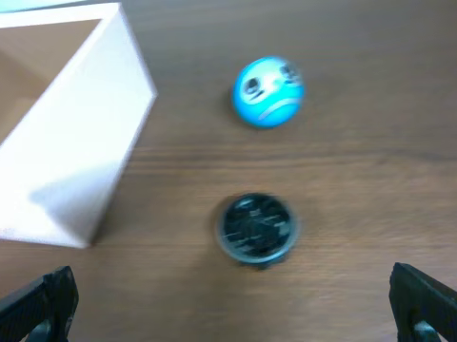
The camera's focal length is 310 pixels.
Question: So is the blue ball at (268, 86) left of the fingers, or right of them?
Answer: right

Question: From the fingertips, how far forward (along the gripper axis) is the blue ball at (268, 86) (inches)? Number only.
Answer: 7.3

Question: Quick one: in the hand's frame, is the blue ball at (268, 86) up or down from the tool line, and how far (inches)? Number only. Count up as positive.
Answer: 1.1

